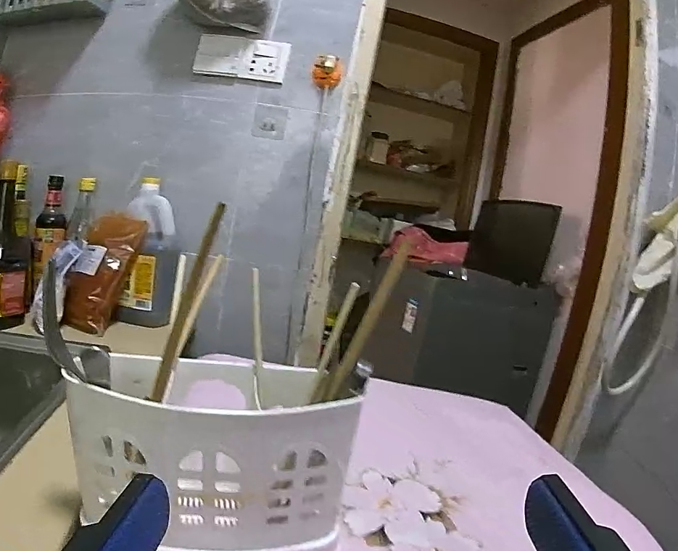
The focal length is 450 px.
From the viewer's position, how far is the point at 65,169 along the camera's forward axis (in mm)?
734

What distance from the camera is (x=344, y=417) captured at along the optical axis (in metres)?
0.25

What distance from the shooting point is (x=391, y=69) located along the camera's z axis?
2.11 m

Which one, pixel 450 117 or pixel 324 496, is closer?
pixel 324 496

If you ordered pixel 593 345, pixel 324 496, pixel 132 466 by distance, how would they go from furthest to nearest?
pixel 593 345 → pixel 324 496 → pixel 132 466

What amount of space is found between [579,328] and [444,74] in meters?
1.63

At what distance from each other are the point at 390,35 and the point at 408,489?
88.27 inches

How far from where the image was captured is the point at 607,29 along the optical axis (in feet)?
3.97

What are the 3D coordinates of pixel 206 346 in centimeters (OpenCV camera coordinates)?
(-25.6, 13.2, 82.5)

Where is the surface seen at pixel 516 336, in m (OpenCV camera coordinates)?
(0.573, 0.181, 1.349)

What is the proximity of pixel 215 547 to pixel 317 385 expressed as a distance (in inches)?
5.04

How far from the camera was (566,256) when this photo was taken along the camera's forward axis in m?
1.36

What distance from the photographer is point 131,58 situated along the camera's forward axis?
0.72 metres

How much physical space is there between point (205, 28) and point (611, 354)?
1062 mm

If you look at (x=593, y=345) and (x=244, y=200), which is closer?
(x=244, y=200)

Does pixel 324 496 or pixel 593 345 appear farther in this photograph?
pixel 593 345

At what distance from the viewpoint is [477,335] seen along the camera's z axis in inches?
51.60

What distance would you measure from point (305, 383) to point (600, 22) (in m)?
1.72

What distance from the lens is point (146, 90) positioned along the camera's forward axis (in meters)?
0.74

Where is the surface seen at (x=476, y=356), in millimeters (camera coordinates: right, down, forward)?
(425, 242, 1319)

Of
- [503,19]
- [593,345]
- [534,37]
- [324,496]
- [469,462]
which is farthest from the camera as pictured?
[503,19]

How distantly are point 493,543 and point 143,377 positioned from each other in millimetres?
306

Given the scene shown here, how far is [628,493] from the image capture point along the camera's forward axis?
33.28 inches
